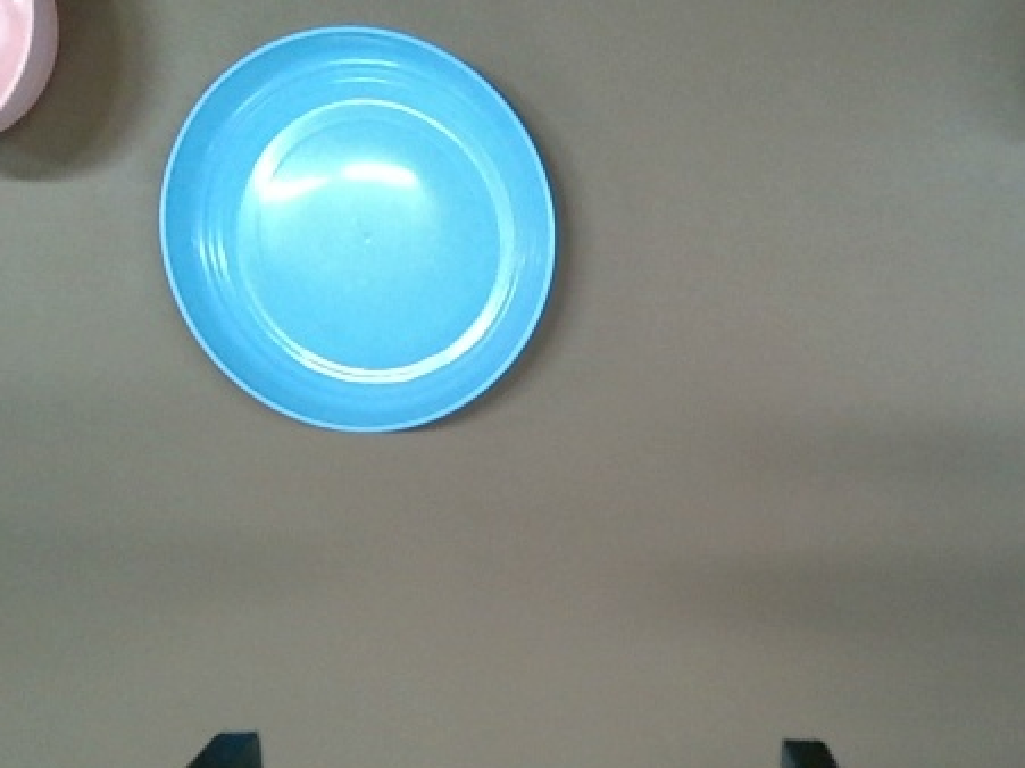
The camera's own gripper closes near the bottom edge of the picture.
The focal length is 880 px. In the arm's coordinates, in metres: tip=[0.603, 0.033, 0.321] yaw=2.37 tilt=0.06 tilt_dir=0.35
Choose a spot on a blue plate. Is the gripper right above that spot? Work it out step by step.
Blue plate: pixel (362, 221)
Spot straight below the gripper: (577, 448)
Gap right in the image ~ -0.110 m
Gap up in the image ~ 0.122 m
Image right, in the arm's axes = (cos(yaw), sin(yaw)) = (cos(2.37), sin(2.37)) = (-0.717, 0.697)
Image up, in the arm's axes = (-sin(yaw), cos(yaw)) = (-0.697, -0.717)
Move = gap right * image right + gap up * image up = -0.110 * (-0.717, 0.697) + 0.122 * (-0.697, -0.717) = (-0.006, -0.164) m
Goal = tip + move = (0.603, 0.033) + (-0.006, -0.164) = (0.597, -0.131) m
Distance to move = sqrt((-0.006)**2 + (-0.164)**2) = 0.164 m
Lined up (within 0.02 m)? 0.164 >= 0.02, so no
